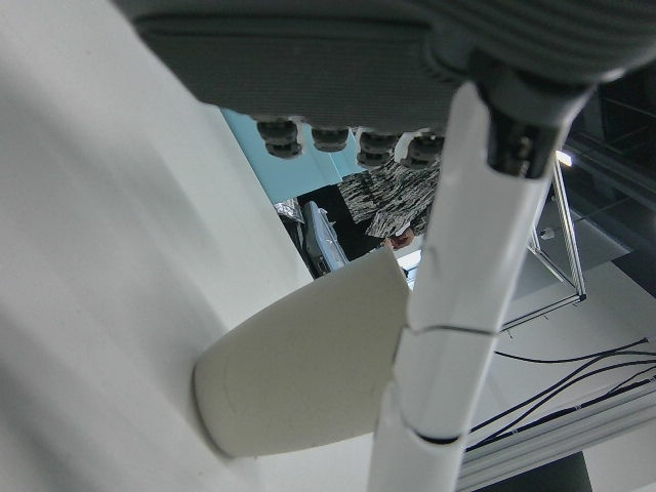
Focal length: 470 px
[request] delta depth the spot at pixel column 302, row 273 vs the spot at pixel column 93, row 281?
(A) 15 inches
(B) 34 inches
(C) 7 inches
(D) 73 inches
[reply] (A)
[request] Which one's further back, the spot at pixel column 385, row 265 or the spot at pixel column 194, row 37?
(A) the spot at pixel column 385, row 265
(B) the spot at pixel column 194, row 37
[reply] (A)
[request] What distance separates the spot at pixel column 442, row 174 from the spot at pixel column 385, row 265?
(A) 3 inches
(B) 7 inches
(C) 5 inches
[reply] (C)
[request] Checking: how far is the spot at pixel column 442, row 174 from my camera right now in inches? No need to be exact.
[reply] 3 inches
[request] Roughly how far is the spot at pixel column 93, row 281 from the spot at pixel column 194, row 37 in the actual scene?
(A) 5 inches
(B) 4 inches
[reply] (A)
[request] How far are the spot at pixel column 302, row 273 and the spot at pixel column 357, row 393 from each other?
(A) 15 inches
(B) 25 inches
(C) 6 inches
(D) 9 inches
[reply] (A)
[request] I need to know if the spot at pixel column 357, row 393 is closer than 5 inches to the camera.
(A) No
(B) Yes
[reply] (A)
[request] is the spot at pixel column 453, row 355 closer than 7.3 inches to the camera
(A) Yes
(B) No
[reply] (A)
